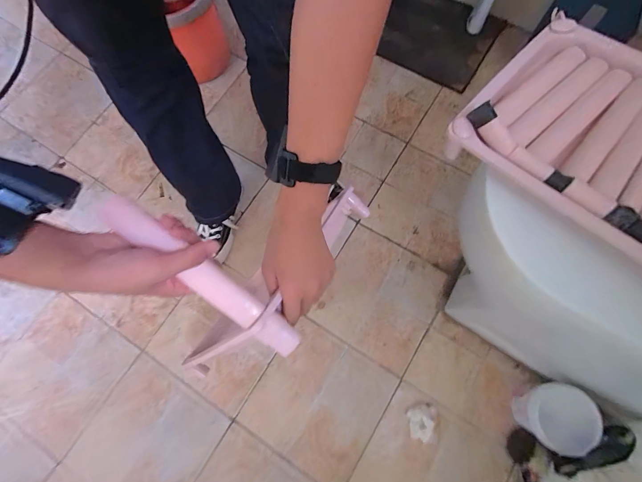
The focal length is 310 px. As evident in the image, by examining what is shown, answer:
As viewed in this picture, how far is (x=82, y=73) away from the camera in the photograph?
104.8 centimetres

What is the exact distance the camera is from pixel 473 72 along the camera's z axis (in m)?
1.013

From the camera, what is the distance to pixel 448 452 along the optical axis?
0.724 metres

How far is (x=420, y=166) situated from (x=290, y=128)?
704 mm

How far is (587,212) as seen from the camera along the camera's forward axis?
379 mm

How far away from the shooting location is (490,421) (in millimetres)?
725

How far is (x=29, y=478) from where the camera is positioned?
0.721 m

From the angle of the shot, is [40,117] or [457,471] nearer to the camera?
[457,471]

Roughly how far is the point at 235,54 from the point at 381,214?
748 millimetres

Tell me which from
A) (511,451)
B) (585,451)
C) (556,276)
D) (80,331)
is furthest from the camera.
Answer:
(80,331)

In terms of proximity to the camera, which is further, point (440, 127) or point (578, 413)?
point (440, 127)

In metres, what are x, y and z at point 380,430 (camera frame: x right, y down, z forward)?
(0.138, 0.441, 0.725)

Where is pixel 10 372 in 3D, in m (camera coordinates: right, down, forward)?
(-0.799, 0.338, 0.802)

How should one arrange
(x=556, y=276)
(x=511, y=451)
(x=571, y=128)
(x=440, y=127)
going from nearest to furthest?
(x=556, y=276) < (x=571, y=128) < (x=511, y=451) < (x=440, y=127)

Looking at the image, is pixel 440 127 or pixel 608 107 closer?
pixel 608 107

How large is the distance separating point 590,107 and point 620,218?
19.1 centimetres

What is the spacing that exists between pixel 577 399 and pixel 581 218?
0.467m

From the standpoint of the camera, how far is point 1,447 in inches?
29.11

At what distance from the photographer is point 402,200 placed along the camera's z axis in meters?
0.898

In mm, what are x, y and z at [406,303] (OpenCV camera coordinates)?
(220, 160, 806)

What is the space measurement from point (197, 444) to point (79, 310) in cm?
46.5

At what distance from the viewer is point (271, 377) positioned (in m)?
0.777

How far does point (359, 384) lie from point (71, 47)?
4.609 ft
